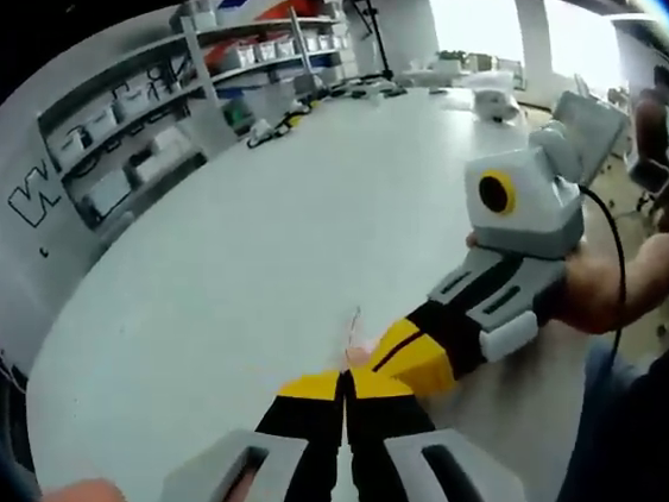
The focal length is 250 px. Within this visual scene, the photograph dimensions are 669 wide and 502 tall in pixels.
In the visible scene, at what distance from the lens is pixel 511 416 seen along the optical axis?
0.131 metres

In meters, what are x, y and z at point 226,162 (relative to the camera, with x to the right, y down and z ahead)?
(-0.418, -0.343, 0.863)

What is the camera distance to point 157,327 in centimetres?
30.7

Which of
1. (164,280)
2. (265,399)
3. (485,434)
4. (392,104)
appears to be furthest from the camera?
(392,104)

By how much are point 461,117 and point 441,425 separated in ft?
2.790

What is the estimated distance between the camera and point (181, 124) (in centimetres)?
115.3

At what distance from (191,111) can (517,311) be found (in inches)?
121.52

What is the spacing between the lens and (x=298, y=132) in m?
0.875

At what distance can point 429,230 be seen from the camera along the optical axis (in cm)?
31.4

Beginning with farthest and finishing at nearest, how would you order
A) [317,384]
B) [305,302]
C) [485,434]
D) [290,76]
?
[290,76] > [305,302] > [485,434] > [317,384]

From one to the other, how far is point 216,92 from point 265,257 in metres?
3.084

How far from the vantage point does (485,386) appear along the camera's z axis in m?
0.160

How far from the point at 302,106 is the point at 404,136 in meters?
0.768

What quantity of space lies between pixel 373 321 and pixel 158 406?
286 millimetres

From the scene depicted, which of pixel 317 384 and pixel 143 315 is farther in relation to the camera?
pixel 143 315

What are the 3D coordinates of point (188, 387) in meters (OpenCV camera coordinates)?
(-0.173, 0.156, 0.224)

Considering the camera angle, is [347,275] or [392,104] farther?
[392,104]

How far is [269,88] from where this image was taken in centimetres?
245.5

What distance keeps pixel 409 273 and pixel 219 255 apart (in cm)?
30.7

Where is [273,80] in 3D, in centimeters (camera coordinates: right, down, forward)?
(-87.3, -240.1, 286.6)

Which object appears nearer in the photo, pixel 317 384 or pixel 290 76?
pixel 317 384

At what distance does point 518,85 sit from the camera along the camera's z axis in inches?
113.15

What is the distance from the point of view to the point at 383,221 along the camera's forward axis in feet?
1.146
